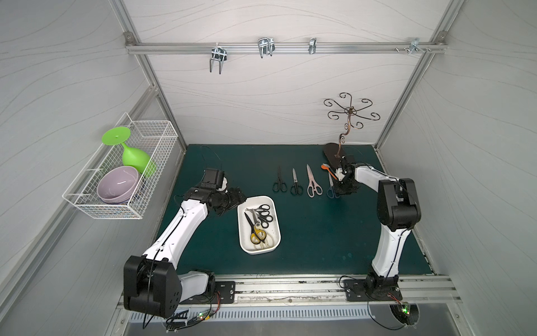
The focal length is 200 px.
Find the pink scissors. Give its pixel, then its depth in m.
(314, 188), 1.045 m
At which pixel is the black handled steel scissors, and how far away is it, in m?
(297, 189), 1.033 m
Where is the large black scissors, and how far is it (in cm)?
(280, 185), 106.1 cm
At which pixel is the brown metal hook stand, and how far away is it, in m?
(336, 153), 1.162 m
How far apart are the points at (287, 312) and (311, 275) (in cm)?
15.7
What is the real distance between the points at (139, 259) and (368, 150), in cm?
119.9
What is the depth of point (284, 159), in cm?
118.5
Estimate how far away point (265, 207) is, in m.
0.973
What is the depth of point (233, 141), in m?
1.263
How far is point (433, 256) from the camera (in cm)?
87.8
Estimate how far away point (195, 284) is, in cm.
58.9
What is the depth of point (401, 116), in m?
1.069
